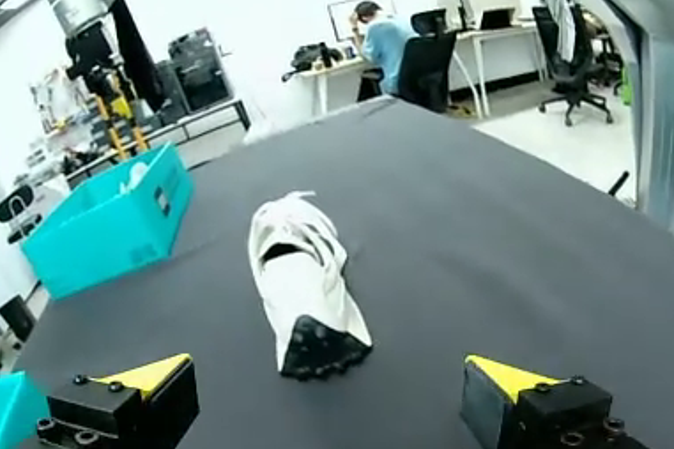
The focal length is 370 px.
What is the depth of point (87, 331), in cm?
48.3
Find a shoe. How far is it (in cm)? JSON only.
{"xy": [296, 255], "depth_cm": 34.5}
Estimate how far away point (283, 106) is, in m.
3.227
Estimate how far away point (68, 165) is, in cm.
270.7
